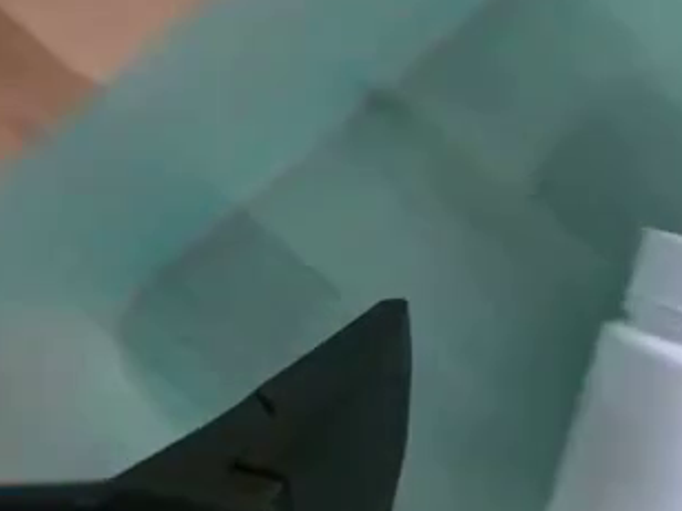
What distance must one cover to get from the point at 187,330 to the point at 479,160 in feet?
0.254

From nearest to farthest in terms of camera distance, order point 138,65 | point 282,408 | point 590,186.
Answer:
point 282,408, point 590,186, point 138,65

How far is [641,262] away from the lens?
14.5 cm

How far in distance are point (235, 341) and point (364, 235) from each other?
0.038 m

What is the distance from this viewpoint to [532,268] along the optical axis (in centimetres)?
15.4

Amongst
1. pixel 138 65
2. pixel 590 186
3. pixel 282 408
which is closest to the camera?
pixel 282 408

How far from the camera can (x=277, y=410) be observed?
74 mm

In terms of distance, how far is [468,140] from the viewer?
0.513 ft

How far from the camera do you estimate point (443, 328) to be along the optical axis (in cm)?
16.0

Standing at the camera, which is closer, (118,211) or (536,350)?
(536,350)

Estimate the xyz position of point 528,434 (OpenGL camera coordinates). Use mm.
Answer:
(41, -40, -157)

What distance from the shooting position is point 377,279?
0.164m

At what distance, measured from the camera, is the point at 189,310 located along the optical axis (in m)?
0.176

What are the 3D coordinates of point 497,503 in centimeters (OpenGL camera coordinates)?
(3.5, -5.5, -16.0)

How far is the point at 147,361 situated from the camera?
17.9 centimetres

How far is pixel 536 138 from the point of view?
15.2 cm

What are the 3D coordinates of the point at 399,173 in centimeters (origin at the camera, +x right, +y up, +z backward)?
(1.3, 1.8, -16.1)

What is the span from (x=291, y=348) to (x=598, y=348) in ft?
0.226

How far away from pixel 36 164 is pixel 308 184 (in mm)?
65

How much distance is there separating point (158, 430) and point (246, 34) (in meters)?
0.093

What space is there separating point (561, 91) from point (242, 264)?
0.269 feet

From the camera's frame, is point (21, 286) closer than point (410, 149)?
No

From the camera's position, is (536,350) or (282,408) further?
(536,350)
